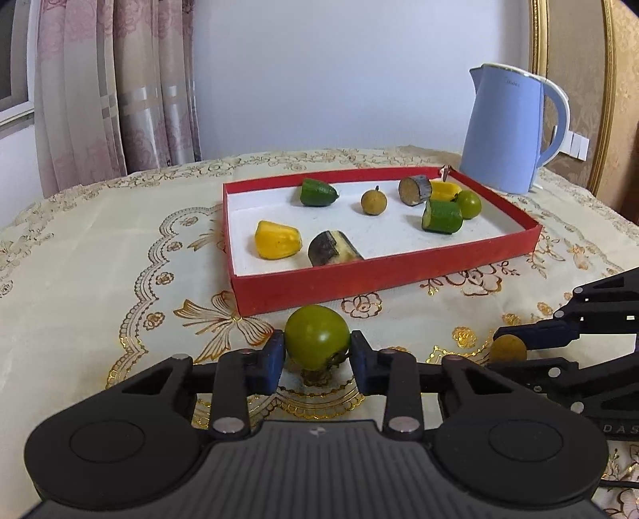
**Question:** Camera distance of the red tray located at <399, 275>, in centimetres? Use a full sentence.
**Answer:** From the lens, the red tray located at <399, 275> is about 22.1 cm away.

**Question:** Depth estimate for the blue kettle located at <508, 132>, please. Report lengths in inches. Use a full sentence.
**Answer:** Along the camera's viewing axis, the blue kettle located at <508, 132> is 15.9 in out.

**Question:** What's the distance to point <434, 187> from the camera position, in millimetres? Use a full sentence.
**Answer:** The distance between the lens and point <434, 187> is 365 mm.

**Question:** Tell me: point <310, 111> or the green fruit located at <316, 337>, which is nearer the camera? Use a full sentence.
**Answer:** Between point <310, 111> and the green fruit located at <316, 337>, the lens is nearest to the green fruit located at <316, 337>.

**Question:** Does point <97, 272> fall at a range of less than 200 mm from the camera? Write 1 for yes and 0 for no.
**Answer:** 0

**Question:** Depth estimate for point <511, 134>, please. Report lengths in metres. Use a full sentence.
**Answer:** Measured from the camera, point <511, 134> is 0.403 m away.

